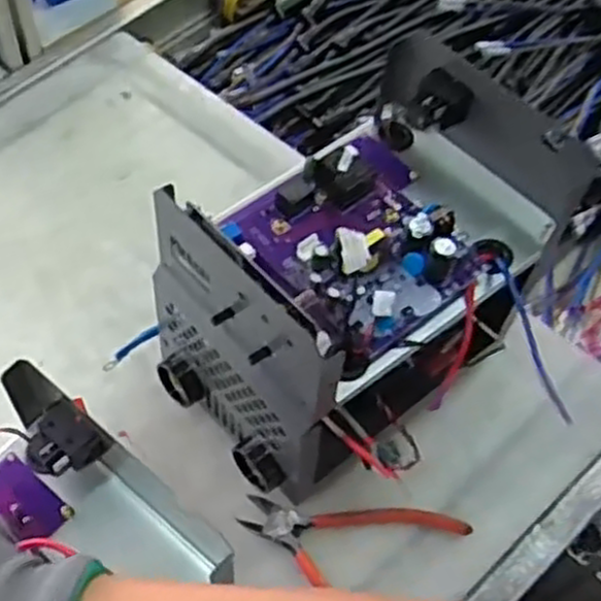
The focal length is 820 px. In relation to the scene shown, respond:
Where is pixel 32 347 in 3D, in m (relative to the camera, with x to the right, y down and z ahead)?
(-0.206, 0.035, 0.604)

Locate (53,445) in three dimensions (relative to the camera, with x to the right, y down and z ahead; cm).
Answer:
(-12.1, 7.0, 38.1)

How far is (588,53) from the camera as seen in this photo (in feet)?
2.952

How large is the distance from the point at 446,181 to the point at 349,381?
0.545 ft

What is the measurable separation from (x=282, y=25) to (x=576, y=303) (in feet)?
1.360

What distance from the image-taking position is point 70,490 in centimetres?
41.9

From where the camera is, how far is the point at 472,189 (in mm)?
548

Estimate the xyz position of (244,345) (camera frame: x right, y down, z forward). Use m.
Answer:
(-0.033, 0.027, 0.477)

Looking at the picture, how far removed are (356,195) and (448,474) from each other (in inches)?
7.73

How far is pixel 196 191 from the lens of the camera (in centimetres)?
70.0

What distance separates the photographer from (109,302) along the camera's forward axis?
2.113 feet

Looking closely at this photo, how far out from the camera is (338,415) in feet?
1.785

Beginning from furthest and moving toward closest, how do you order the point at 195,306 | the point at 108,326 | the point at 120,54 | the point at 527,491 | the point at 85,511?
1. the point at 120,54
2. the point at 108,326
3. the point at 527,491
4. the point at 195,306
5. the point at 85,511

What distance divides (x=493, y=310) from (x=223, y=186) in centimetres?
24.3

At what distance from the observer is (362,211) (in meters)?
0.523

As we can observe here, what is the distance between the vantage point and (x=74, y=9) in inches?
32.86

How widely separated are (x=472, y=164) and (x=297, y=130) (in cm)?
29.5

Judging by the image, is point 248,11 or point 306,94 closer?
point 306,94

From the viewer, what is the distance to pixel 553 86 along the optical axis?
0.871 metres

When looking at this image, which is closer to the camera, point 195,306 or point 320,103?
point 195,306

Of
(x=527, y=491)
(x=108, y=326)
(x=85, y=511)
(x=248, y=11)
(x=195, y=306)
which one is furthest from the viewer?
(x=248, y=11)

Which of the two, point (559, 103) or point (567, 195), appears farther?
point (559, 103)
